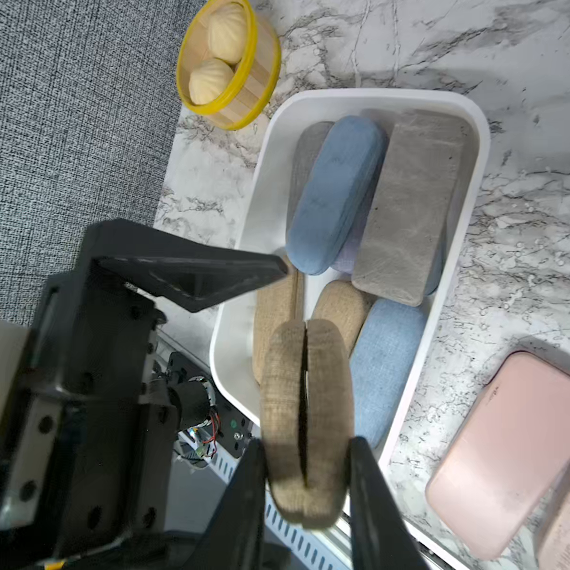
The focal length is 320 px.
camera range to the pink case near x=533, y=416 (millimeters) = 268
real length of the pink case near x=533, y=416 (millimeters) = 160
